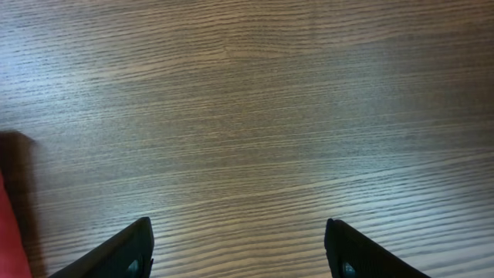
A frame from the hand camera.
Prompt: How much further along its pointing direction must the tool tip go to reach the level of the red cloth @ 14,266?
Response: Around 3.1 in to go.

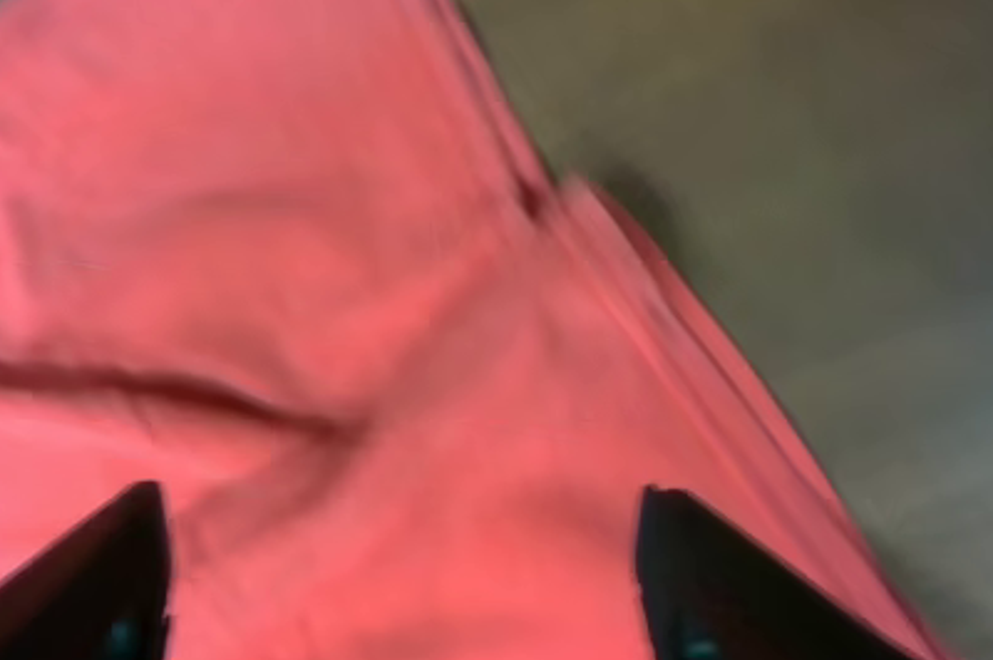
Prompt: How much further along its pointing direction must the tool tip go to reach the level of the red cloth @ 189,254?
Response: Around 6.3 in to go.

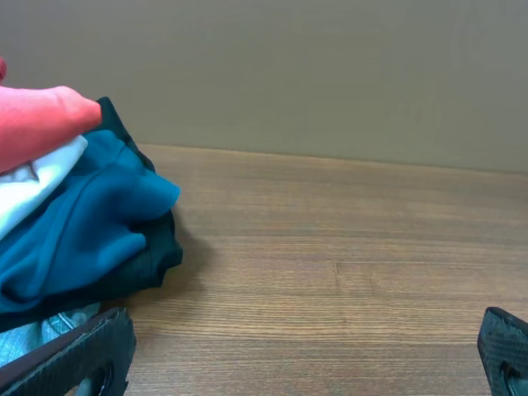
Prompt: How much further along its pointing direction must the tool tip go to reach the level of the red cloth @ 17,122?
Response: Around 6.1 in to go.

